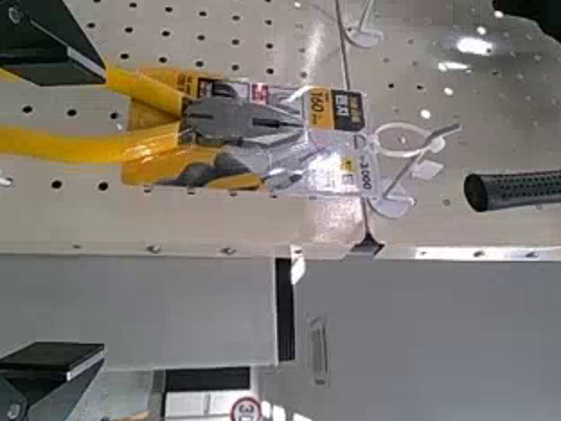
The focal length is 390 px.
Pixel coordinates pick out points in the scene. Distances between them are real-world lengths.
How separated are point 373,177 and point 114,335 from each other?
191 mm

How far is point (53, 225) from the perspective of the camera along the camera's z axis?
9.72 inches

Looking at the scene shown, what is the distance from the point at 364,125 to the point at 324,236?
8.7 cm

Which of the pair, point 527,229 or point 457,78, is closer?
point 527,229

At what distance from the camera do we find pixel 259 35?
345mm

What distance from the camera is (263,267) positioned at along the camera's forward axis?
0.29 metres

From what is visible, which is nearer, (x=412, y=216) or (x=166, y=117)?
(x=166, y=117)

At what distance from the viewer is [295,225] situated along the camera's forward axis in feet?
0.91

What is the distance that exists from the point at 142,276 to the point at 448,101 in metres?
0.30

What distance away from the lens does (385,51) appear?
36.5 cm

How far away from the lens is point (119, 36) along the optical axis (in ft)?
1.04

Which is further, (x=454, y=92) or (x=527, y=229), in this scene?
(x=454, y=92)

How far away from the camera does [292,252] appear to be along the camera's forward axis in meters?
0.28

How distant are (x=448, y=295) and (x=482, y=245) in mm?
732

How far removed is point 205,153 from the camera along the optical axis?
0.20m

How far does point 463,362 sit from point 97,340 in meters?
0.89

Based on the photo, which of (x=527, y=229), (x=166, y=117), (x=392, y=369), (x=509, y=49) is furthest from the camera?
(x=392, y=369)

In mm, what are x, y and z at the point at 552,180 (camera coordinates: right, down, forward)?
(167, -18, 234)

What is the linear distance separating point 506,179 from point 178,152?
18.8 cm

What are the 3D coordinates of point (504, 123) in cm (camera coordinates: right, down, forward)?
(20.7, -8.1, 35.4)

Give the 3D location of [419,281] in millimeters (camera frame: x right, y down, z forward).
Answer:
(347, 178, 958)

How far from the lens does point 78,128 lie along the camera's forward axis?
0.910 ft

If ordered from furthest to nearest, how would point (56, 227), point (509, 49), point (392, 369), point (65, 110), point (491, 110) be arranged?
1. point (392, 369)
2. point (509, 49)
3. point (491, 110)
4. point (65, 110)
5. point (56, 227)
